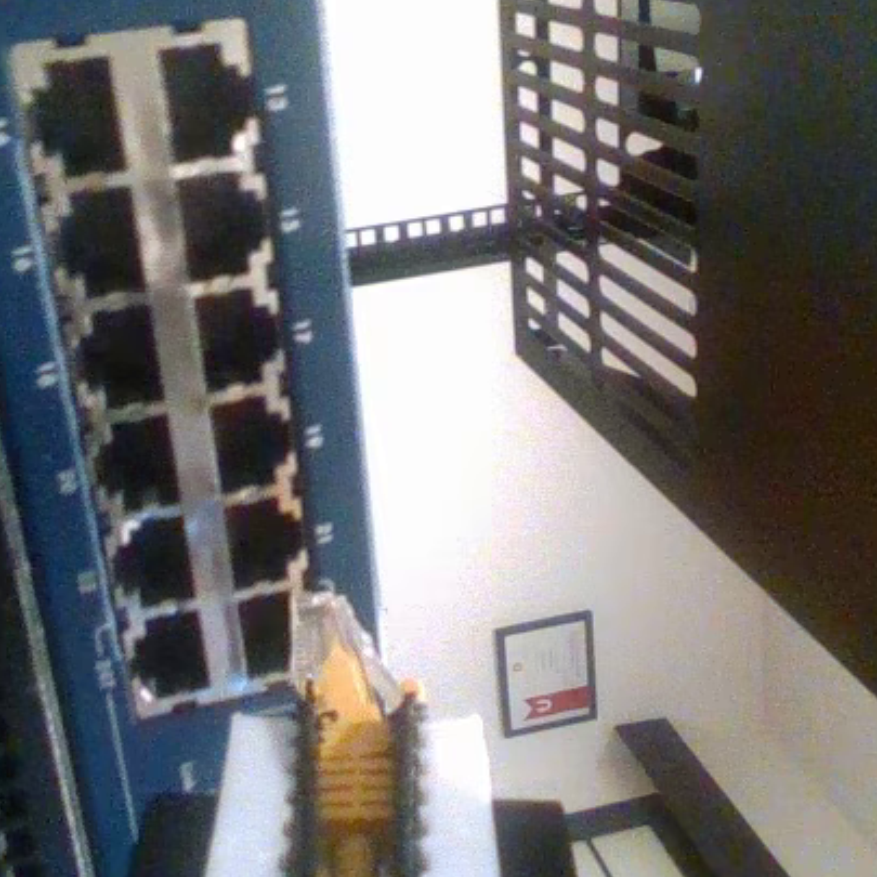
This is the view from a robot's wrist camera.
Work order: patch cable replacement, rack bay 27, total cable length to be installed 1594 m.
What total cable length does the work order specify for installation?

The work order specifies a total cable length of 1594 m.

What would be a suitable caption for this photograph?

Gripper Holding a Network Cable Near Switch Ports

In this image, is the small framed notice located at [544, 676] narrower than 20 centimetres?

no

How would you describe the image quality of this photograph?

Grainy and soft, with overexposed bright areas.

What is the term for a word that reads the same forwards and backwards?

Such a word is called a palindrome.

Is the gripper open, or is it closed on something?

The gripper is closed on a yellow-orange cable connector with a clear plastic tip.

